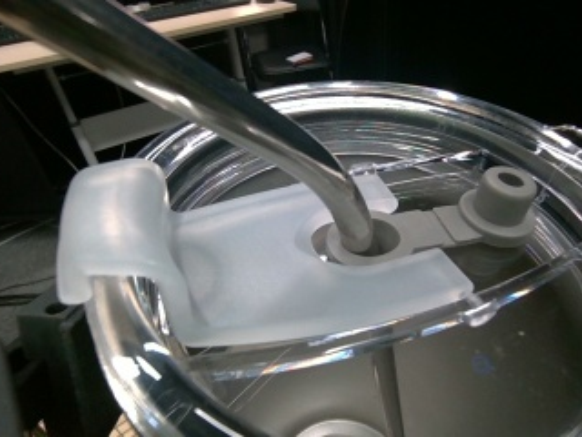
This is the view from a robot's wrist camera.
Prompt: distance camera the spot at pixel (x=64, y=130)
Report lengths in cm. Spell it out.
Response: One hundred seventy-two centimetres

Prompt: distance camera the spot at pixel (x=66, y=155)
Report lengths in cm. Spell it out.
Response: One hundred seventy-five centimetres

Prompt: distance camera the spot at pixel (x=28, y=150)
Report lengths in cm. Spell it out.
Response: One hundred fifty-seven centimetres

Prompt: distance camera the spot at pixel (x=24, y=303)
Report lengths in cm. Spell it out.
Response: One hundred forty-nine centimetres

